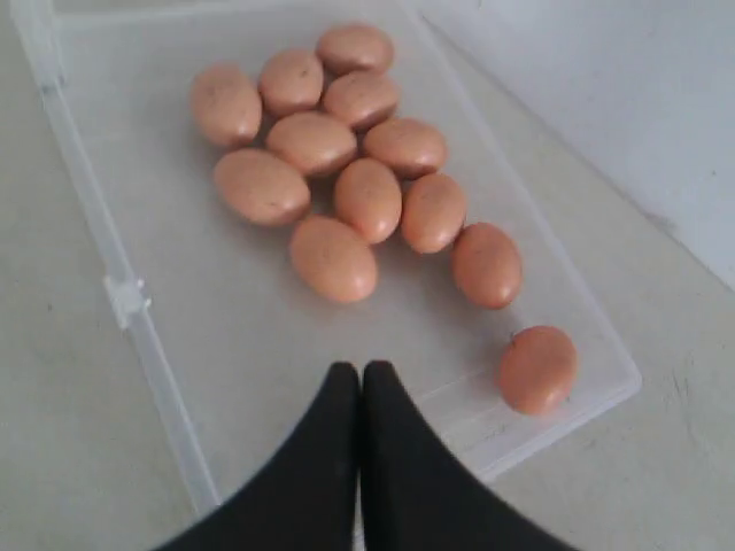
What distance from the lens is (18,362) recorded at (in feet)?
0.96

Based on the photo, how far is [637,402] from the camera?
0.38 meters

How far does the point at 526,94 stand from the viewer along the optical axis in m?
0.46

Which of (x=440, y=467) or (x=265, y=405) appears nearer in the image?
(x=440, y=467)

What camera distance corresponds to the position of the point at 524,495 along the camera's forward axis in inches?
13.25

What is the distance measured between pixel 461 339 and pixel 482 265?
0.05 m

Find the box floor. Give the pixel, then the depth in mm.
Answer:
(231,346), 322 mm

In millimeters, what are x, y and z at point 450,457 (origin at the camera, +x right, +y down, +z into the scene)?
(12, 30, 82)

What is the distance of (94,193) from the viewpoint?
33.6cm

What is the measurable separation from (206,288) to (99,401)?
0.08 metres

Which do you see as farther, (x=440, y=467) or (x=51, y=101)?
(x=51, y=101)

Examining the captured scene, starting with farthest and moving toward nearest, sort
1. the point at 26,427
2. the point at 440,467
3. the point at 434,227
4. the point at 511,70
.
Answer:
the point at 511,70, the point at 434,227, the point at 26,427, the point at 440,467

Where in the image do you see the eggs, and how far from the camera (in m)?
(334, 258), 0.307 m

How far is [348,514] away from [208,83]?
30.9cm

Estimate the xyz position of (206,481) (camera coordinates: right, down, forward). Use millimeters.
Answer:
(-82, 118, 293)

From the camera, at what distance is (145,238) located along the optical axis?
0.33 metres

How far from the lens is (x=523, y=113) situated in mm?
460

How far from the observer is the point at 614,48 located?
1.279ft

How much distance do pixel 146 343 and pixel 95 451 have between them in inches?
2.27
